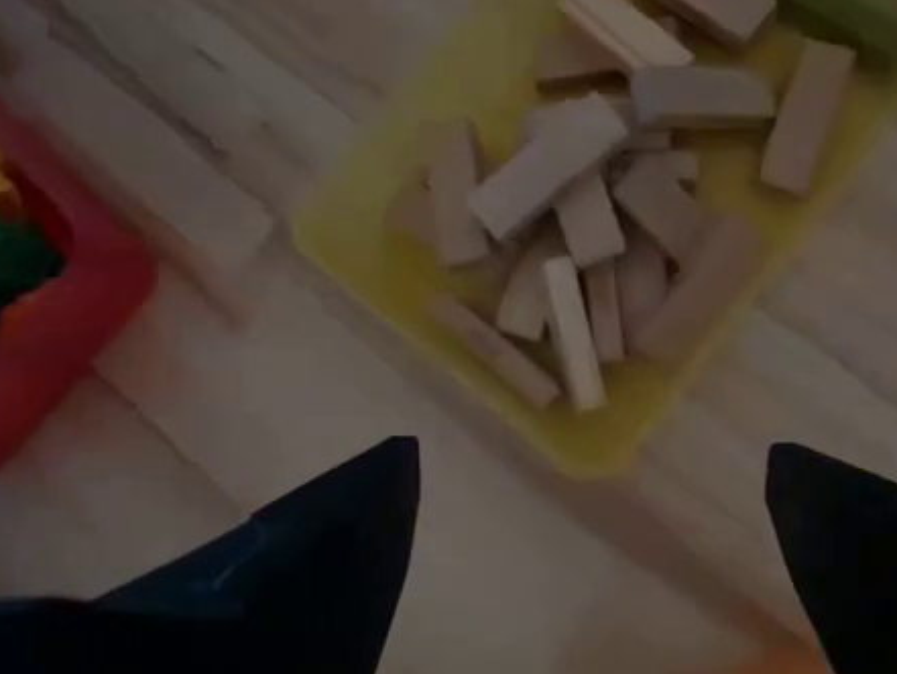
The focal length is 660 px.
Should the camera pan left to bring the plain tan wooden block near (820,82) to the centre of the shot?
No
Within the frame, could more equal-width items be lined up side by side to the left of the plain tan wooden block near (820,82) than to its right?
Yes
